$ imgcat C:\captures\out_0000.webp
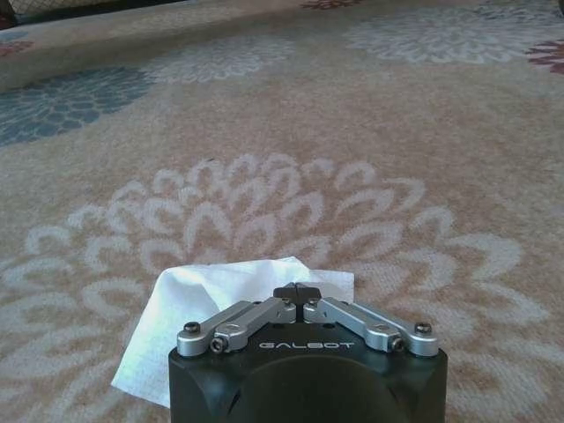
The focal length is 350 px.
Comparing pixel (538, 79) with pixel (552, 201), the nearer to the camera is pixel (552, 201).
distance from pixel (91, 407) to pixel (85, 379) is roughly 2 cm
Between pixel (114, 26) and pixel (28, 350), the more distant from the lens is pixel (114, 26).
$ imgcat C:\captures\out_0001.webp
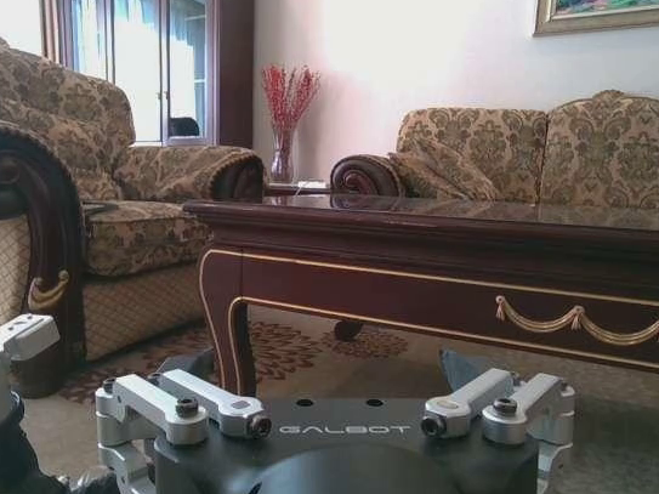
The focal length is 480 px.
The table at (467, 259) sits 78 cm from the camera.
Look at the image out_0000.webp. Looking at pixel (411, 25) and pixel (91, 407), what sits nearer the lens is pixel (91, 407).
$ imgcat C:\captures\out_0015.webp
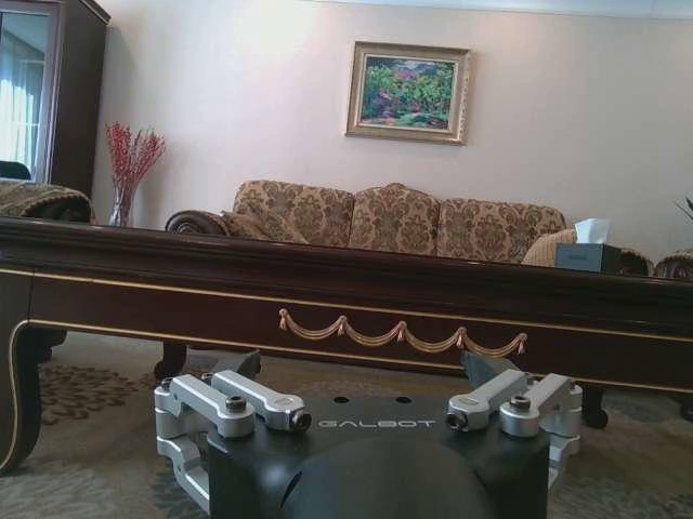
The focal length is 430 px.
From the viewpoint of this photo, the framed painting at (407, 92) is 284 cm away.
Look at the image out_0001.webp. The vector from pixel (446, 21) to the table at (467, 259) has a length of 239 cm.
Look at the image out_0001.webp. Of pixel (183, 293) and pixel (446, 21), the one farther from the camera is pixel (446, 21).
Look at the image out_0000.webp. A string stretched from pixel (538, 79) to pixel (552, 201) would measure 29 cm.
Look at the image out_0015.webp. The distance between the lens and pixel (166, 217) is 295 cm.
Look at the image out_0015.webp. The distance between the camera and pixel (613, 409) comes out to 165 cm.
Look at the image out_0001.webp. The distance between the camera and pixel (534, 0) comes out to 254 cm.
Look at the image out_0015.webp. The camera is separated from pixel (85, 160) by 288 cm.
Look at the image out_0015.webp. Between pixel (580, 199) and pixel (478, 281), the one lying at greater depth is pixel (580, 199).
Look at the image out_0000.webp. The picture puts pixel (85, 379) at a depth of 21 cm.
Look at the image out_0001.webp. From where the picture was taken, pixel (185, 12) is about 302 cm away.
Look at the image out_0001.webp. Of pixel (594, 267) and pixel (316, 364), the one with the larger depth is pixel (316, 364).
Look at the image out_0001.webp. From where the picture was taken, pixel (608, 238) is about 67 cm away.
